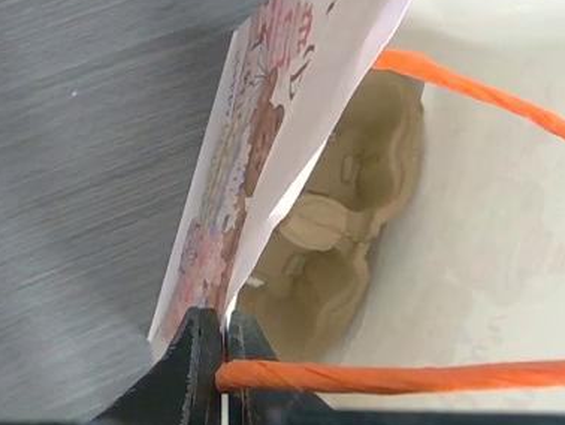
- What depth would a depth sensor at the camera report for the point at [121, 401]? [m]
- ~0.083 meters.
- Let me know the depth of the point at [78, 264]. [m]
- ~0.364 meters.
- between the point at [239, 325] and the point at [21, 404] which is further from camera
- The point at [21, 404].
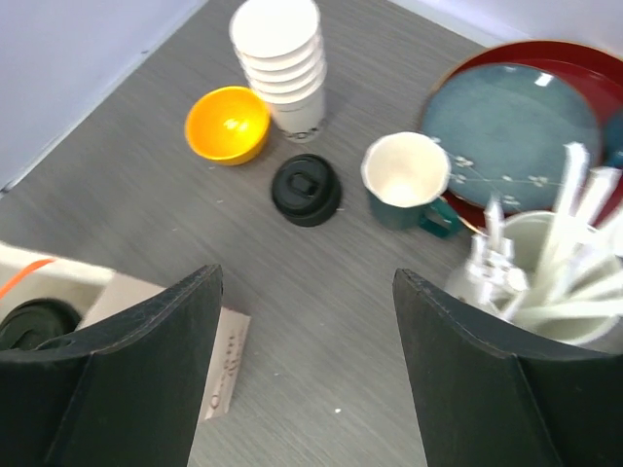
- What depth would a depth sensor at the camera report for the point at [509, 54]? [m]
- ~0.507 meters.
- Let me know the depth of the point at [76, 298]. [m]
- ~0.383 meters.
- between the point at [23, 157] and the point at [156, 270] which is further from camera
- The point at [23, 157].
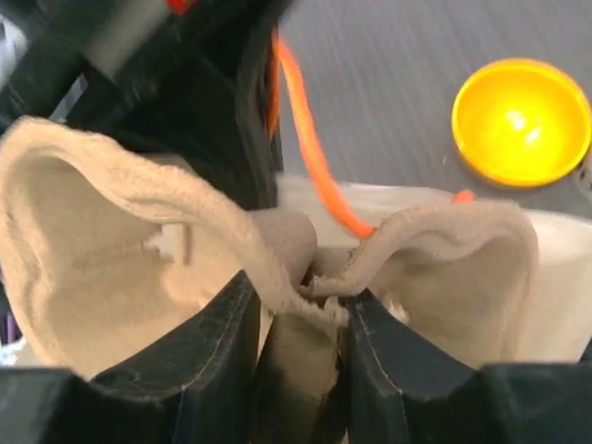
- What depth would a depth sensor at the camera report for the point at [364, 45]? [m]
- ~0.512 meters.
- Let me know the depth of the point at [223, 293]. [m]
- ~0.125 meters.
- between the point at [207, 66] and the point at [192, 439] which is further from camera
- The point at [207, 66].
